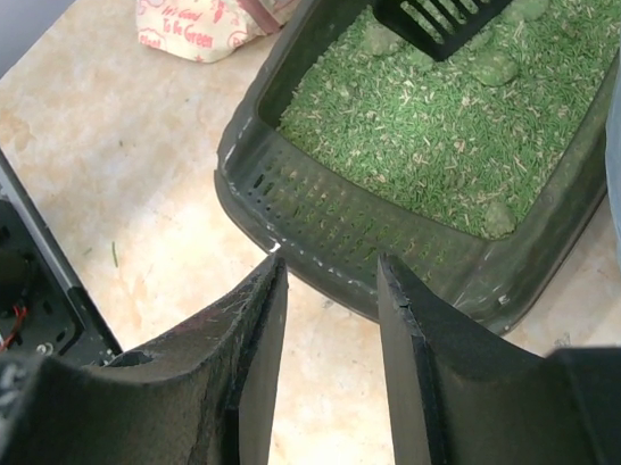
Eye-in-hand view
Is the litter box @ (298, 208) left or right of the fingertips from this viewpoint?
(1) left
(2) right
1
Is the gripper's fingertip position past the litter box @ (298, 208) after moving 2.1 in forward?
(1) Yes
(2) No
2
